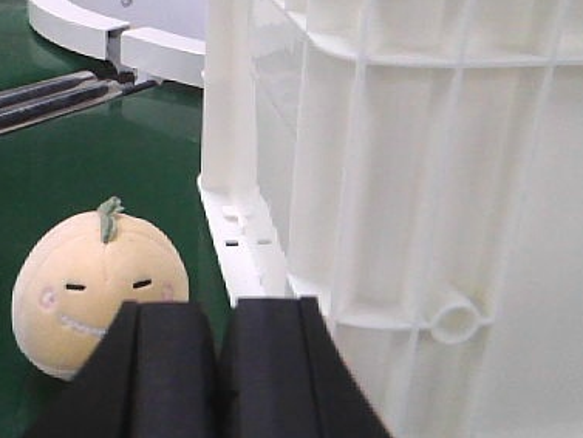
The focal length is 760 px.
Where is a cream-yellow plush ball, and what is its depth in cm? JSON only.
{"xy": [99, 260], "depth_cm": 32.9}
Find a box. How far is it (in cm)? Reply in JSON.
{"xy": [467, 68], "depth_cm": 22.5}
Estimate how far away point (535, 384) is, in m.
0.287
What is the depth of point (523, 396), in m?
0.290
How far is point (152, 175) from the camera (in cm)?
54.5
